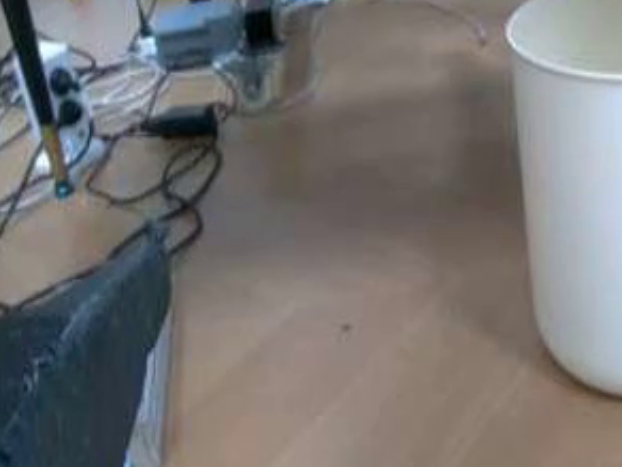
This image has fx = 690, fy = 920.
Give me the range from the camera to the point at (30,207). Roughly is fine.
47 in
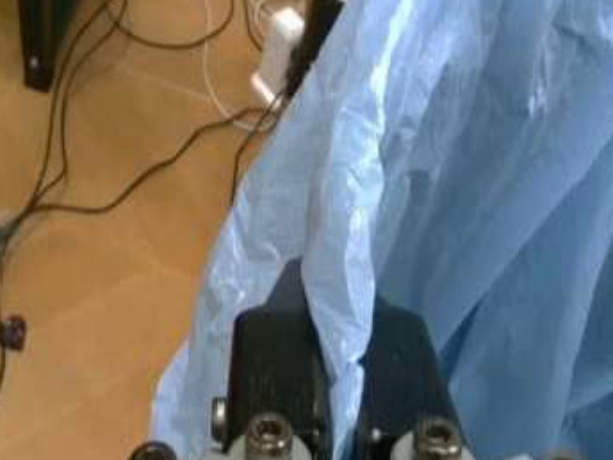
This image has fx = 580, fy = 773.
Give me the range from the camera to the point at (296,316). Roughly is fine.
4 in
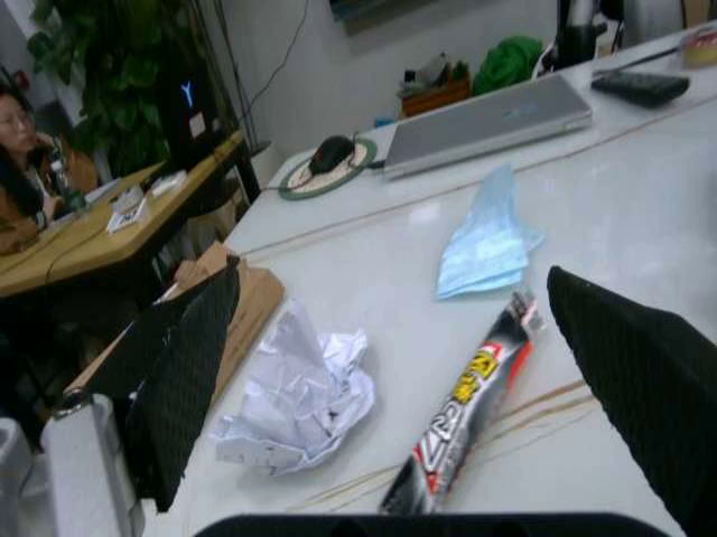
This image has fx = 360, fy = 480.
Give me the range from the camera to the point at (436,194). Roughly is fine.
21 in
